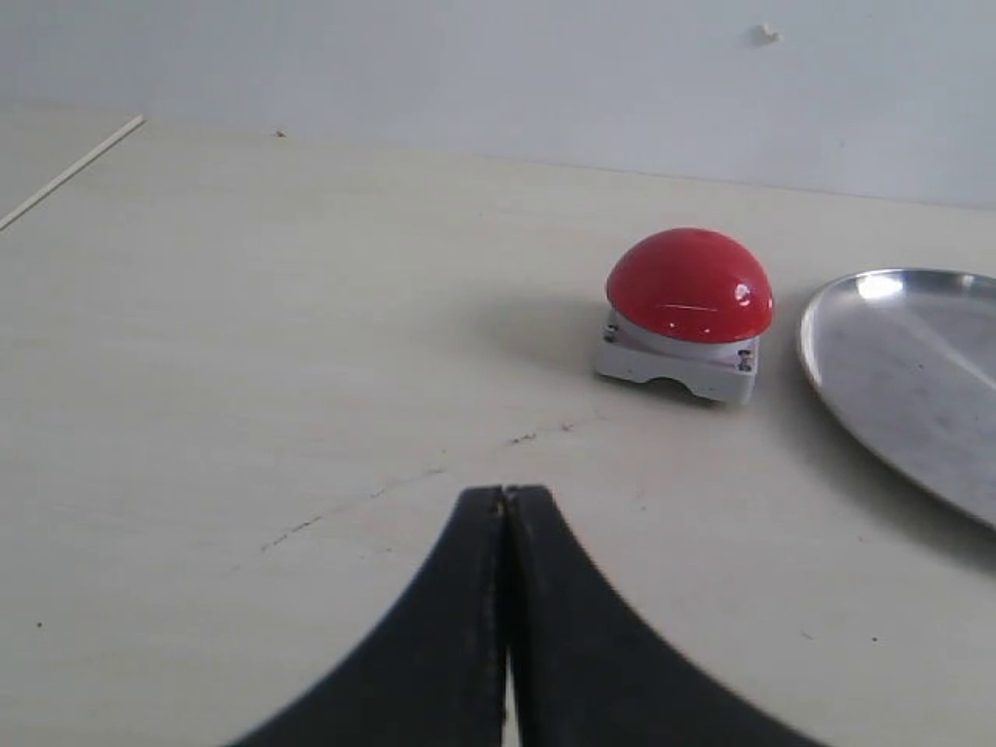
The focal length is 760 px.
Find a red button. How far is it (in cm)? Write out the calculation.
Position in the image: (690, 284)
Opposite edges: (610, 274), (770, 294)
Size in the image = sqrt((770 - 610)^2 + (294 - 274)^2) = 161 px
Real size: about 7.5 cm
Distance from the camera = focal length * real size / size in the image = 760 * 7.5 / 161 = 35.4 cm
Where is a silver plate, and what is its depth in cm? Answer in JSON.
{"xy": [897, 343], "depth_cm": 46.4}
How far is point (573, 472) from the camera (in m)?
0.36
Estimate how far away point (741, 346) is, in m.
0.36
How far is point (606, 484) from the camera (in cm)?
35.6
